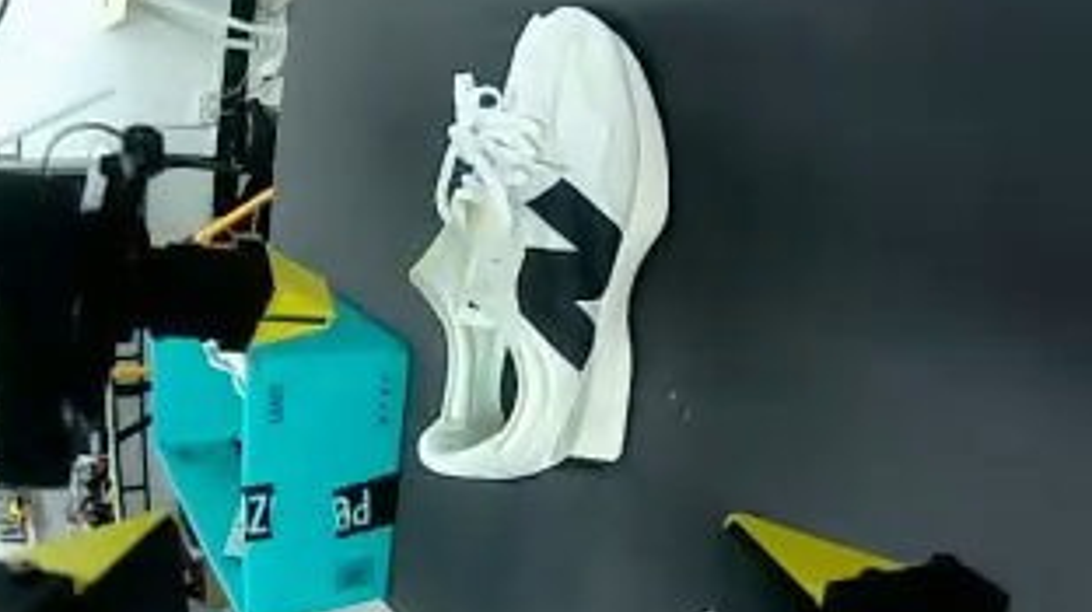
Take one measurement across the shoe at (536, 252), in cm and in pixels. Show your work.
Physical size ≈ 28.0 cm
Edges: (494, 476), (583, 13)
Size in pixels = √((583 - 494)² + (476 - 13)²) = 471 px
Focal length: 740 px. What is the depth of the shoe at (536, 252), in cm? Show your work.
Distance = focal length · physical size / size in pixels = 740 · 28.0 / 471 = 44.0 cm
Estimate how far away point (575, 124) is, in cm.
40.3
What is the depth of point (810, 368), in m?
0.340
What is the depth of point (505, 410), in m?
0.476
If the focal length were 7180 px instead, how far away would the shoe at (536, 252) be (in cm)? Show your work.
Distance = focal length · physical size / size in pixels = 7180 · 28.0 / 471 = 426.8 cm
